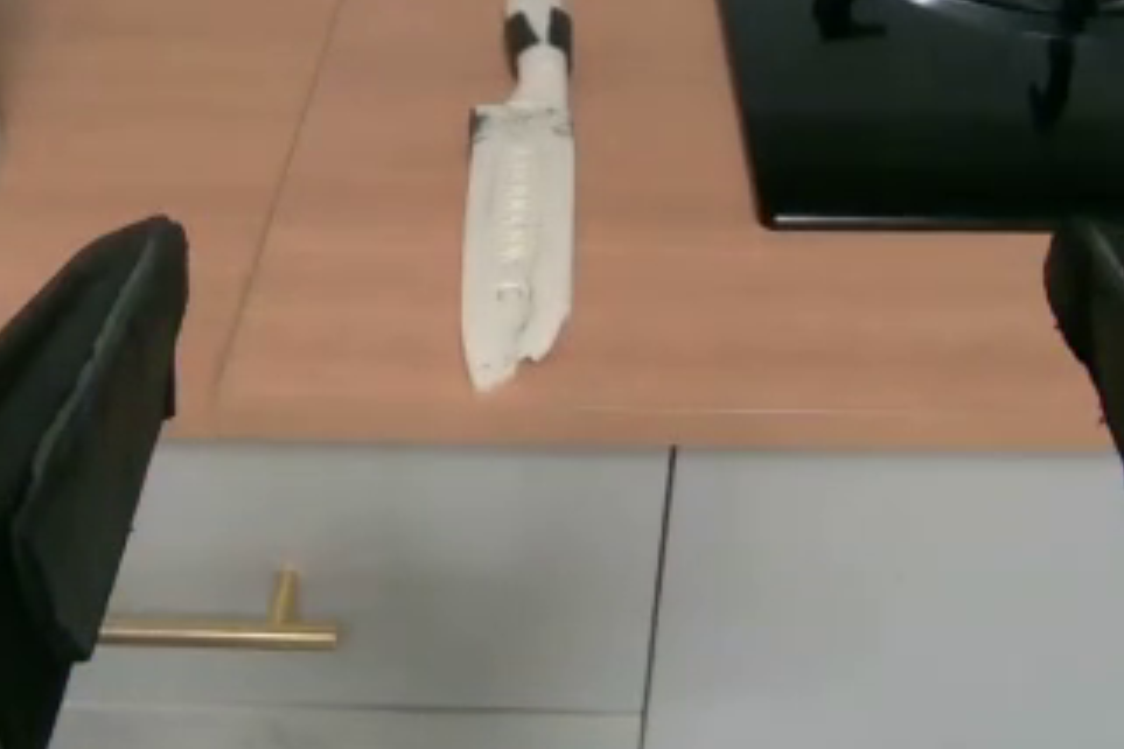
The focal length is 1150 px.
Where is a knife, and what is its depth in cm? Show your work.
Location: (519, 246)
Opposite edges: (470, 178), (572, 178)
Size in the image = 572 - 470 = 102 px
Actual size: about 4.1 cm
Distance from the camera = focal length * actual size / size in the image = 1150 * 4.1 / 102 = 46.2 cm
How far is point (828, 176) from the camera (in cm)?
48.9
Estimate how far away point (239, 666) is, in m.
0.57
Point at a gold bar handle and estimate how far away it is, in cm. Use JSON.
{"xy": [278, 631], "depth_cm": 48.3}
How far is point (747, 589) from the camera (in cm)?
51.2
